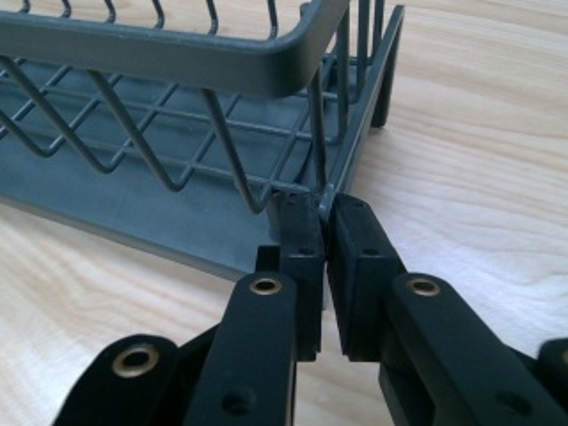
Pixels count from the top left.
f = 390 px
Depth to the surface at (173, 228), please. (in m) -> Roughly 0.137 meters from the viewpoint.
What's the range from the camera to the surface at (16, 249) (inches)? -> Estimated at 7.2 inches.
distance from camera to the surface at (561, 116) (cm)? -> 16.8 centimeters from the camera.
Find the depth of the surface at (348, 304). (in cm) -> Estimated at 7.8 centimeters.
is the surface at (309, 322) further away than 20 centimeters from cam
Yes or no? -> No.
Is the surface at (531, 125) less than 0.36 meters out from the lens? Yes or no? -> Yes.
